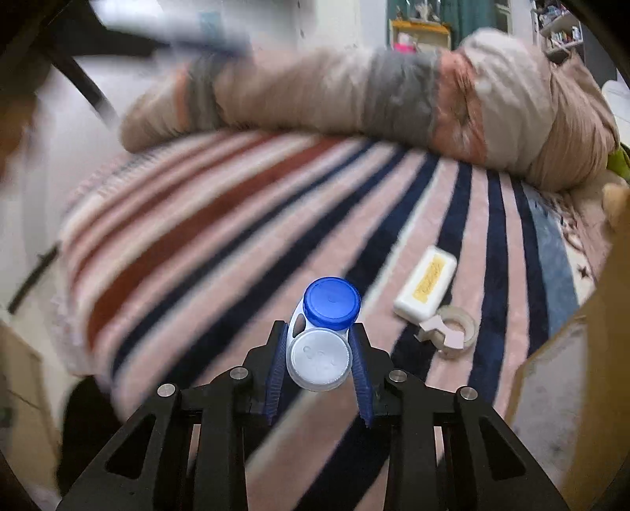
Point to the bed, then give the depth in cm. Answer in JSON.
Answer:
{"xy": [221, 220], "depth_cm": 29.3}

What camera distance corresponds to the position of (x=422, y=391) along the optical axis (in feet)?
0.219

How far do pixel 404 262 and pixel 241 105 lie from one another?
0.585m

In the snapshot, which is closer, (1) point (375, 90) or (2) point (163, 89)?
(1) point (375, 90)

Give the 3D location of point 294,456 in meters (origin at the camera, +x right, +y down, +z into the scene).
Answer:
(-0.013, 0.119, 0.119)

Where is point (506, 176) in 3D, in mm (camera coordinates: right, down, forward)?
(432, -207, 389)

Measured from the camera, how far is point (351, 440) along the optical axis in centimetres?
12.5

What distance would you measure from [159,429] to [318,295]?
9.1 cm

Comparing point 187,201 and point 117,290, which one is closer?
point 117,290

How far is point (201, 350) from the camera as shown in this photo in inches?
6.82

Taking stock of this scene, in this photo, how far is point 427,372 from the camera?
15.3 centimetres

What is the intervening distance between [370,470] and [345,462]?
0.67 inches

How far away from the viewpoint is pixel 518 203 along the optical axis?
1.031ft

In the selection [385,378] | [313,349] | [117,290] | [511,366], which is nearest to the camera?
[385,378]

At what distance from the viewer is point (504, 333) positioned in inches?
6.44

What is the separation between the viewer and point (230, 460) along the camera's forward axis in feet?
0.143

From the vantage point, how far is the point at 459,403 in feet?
0.192

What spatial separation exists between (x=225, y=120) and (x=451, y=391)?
2.619 feet
